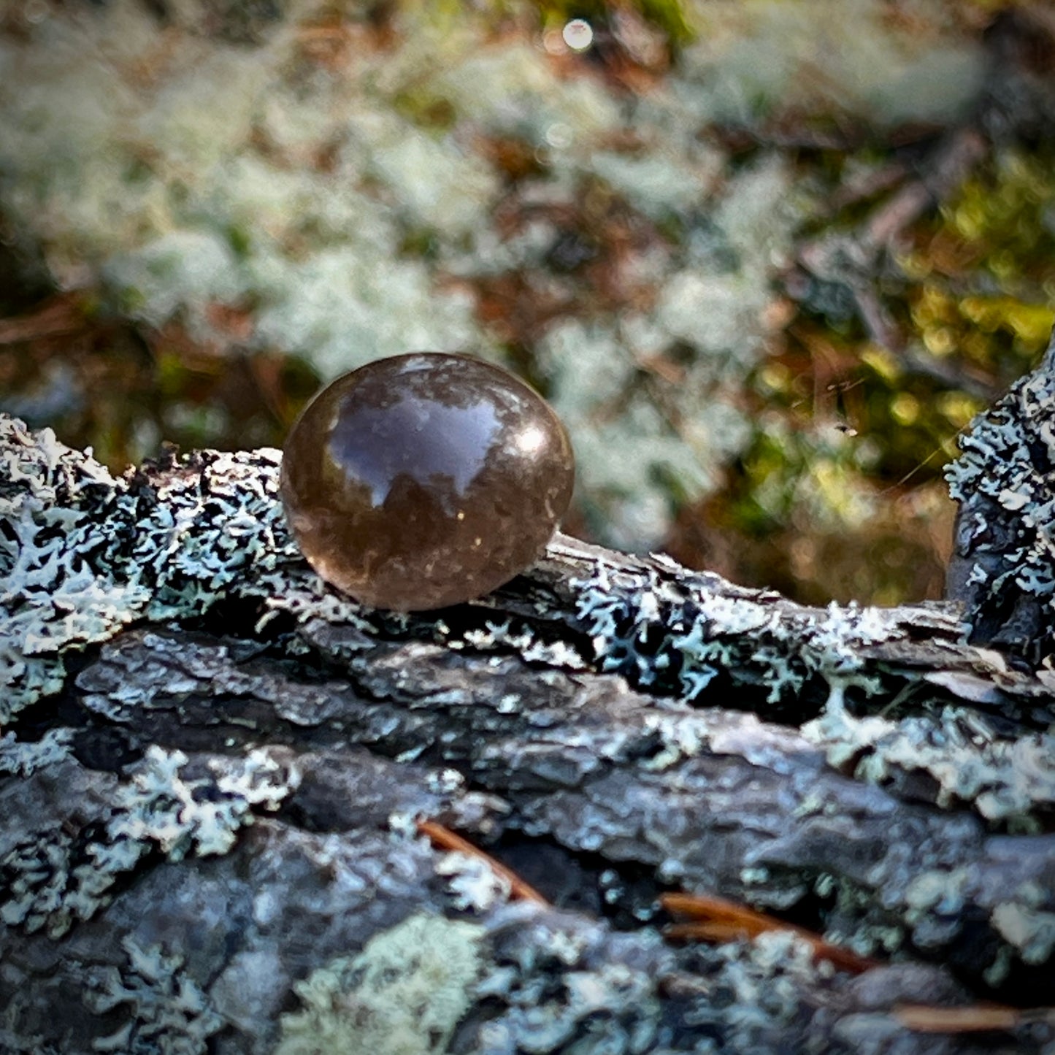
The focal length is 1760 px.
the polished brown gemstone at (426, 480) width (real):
2.2 cm
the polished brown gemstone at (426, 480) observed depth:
15.1 cm
